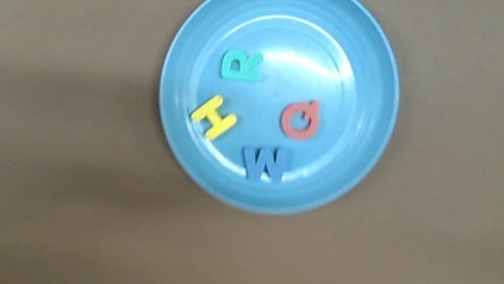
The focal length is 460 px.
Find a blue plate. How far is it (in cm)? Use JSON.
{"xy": [280, 76], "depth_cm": 39.8}
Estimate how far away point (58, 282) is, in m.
0.452
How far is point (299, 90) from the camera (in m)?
0.399
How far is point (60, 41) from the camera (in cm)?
40.5
